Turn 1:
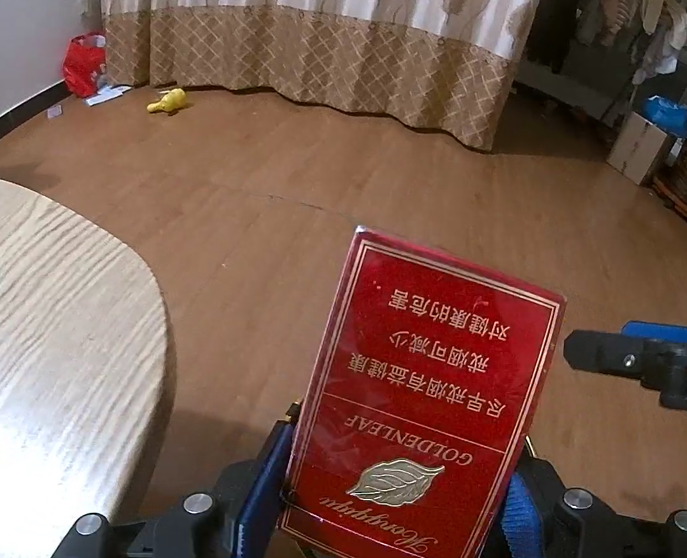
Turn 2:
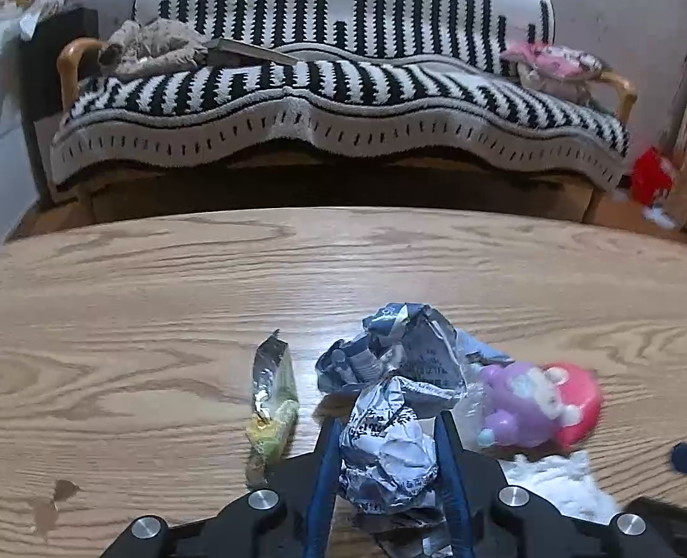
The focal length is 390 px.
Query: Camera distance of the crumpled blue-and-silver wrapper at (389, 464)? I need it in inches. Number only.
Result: 3.8
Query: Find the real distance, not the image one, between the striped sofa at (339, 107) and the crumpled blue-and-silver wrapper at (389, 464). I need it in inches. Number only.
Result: 33.9
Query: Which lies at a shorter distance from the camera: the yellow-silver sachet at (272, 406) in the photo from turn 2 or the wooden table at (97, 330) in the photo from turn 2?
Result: yellow-silver sachet
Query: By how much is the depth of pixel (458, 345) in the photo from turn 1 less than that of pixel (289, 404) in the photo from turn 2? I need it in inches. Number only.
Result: 4.6
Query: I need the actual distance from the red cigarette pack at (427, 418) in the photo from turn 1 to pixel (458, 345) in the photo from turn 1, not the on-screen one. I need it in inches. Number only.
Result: 0.8
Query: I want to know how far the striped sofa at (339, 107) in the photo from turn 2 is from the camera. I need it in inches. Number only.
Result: 32.8
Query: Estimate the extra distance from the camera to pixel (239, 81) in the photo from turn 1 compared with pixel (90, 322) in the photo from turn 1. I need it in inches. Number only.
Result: 55.5
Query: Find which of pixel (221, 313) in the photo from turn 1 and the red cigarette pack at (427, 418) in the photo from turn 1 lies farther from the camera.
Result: pixel (221, 313) in the photo from turn 1
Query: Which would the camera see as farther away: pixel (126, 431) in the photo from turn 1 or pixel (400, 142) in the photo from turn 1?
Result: pixel (400, 142) in the photo from turn 1
